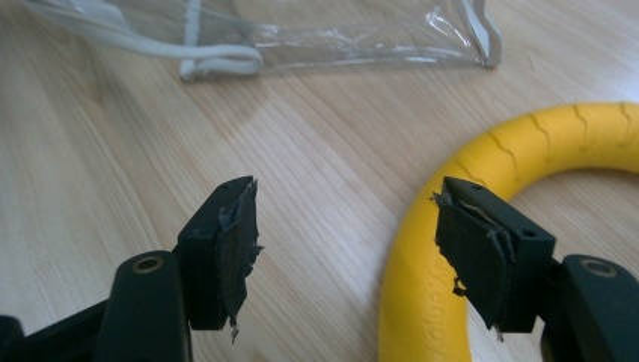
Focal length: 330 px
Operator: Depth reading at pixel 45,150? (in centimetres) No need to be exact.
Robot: 22 centimeters
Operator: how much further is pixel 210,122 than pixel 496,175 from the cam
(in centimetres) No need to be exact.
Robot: 7 centimeters
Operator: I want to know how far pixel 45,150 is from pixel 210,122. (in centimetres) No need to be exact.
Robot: 11 centimeters
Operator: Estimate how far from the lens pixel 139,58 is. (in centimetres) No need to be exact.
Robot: 26 centimeters
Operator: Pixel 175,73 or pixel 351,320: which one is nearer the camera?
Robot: Pixel 351,320
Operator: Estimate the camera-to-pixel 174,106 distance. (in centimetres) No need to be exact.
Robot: 24 centimeters
